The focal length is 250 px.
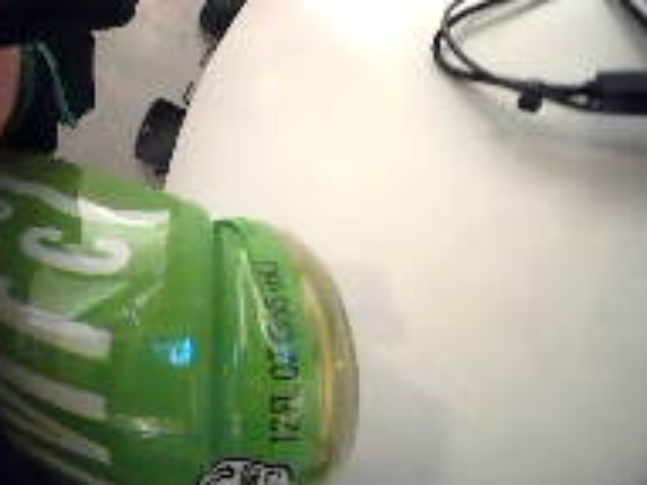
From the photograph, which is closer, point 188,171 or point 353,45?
point 353,45

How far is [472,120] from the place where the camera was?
97 millimetres

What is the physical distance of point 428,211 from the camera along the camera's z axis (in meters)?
0.11

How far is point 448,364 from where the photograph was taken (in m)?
0.10

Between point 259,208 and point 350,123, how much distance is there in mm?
106

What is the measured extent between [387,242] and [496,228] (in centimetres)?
5.1

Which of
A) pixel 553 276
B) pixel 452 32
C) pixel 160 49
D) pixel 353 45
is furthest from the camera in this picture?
pixel 160 49

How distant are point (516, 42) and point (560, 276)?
0.366ft

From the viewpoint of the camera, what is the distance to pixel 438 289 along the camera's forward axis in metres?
0.10

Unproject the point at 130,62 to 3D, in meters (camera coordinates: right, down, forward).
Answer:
(-1.016, -0.825, 0.884)

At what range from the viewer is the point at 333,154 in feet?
0.52

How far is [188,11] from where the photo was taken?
0.88 metres

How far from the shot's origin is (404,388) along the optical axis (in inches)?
4.25

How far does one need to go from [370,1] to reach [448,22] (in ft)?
0.36

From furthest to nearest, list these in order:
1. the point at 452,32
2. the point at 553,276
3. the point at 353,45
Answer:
1. the point at 353,45
2. the point at 452,32
3. the point at 553,276

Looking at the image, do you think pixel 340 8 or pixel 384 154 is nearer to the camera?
pixel 384 154

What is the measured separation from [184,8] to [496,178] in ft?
5.28

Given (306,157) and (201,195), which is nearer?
(306,157)

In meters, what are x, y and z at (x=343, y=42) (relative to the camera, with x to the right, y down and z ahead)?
(0.015, -0.162, 0.166)

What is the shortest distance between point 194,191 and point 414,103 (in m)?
0.33

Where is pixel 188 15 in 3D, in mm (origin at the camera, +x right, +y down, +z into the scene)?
(-755, -1124, 891)

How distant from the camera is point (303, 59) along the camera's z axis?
0.21 meters

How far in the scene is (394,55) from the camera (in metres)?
0.13
